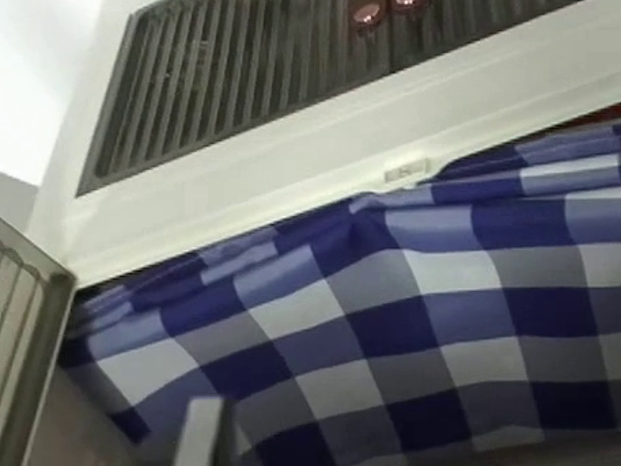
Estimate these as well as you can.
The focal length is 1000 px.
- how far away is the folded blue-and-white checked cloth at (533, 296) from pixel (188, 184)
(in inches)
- Around 7 inches
